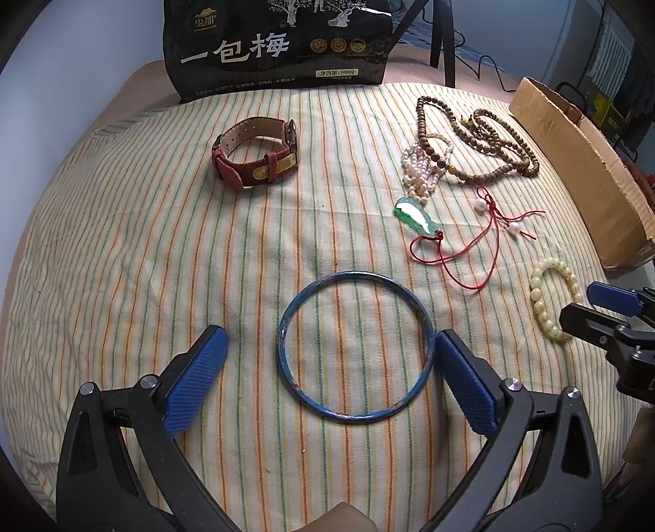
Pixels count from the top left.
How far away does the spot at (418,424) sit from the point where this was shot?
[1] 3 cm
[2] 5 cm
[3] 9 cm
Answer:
3
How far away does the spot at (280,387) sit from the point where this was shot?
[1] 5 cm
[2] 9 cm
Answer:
2
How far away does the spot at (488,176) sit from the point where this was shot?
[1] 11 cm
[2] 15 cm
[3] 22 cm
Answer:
2
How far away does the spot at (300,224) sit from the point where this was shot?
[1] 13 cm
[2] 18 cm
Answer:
1
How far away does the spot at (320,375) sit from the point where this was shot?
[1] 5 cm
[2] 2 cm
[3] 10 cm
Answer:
3
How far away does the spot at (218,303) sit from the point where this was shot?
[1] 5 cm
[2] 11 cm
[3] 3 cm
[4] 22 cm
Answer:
2
